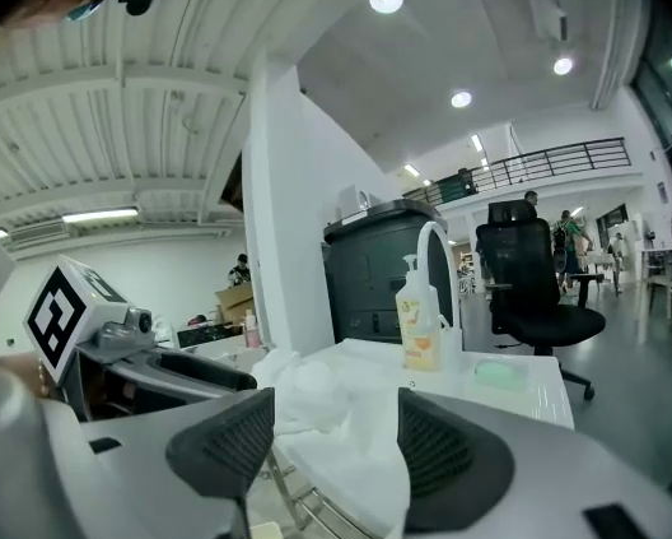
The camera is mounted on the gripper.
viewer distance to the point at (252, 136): 96.0 cm
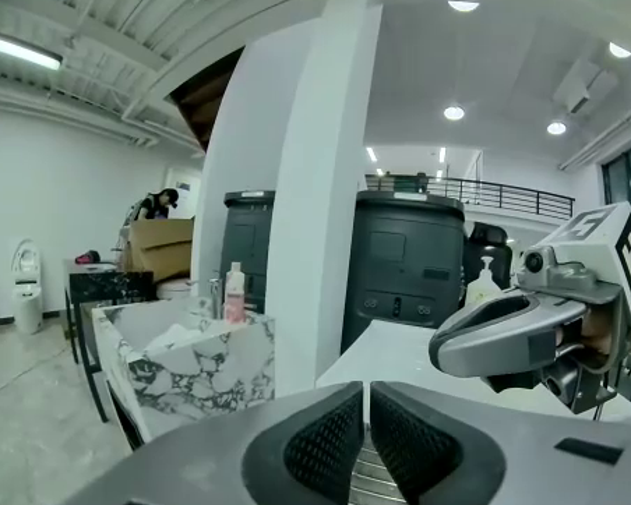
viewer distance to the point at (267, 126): 135.0 cm
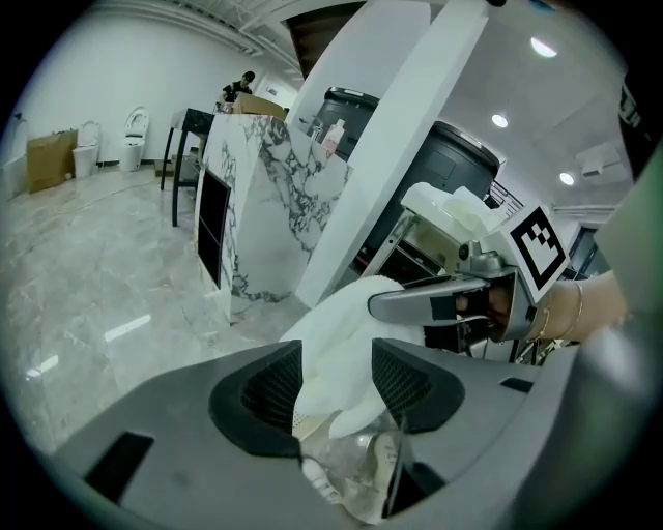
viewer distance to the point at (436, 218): 32.6 cm
